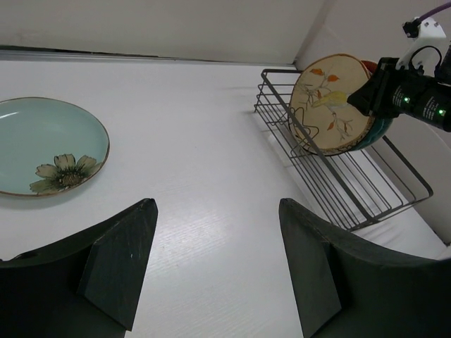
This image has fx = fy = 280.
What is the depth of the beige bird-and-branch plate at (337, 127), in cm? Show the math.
Real size ~ 20.8 cm
Opposite edges: (317, 60), (356, 149)
Size in pixels = sqrt((356 - 317)**2 + (149 - 60)**2) = 97 px
Depth = focal length * real size / size in pixels = 280 * 20.8 / 97 = 60.0 cm
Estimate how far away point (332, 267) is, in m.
0.074
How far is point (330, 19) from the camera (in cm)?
86.7
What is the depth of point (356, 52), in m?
0.824
